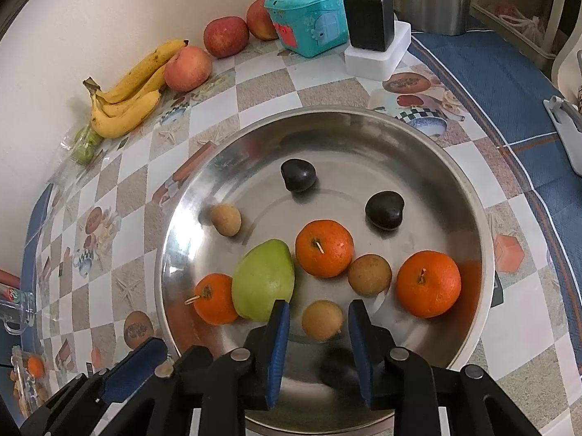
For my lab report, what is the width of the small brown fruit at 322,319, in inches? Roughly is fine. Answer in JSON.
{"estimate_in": 1}

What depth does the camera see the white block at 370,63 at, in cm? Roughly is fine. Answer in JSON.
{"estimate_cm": 20}

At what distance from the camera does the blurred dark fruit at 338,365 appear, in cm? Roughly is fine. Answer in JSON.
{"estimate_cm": 15}

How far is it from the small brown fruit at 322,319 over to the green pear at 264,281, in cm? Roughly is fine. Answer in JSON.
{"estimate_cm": 4}

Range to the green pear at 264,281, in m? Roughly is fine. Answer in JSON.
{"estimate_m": 0.15}

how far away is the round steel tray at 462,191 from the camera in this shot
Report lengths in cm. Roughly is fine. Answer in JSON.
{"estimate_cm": 14}

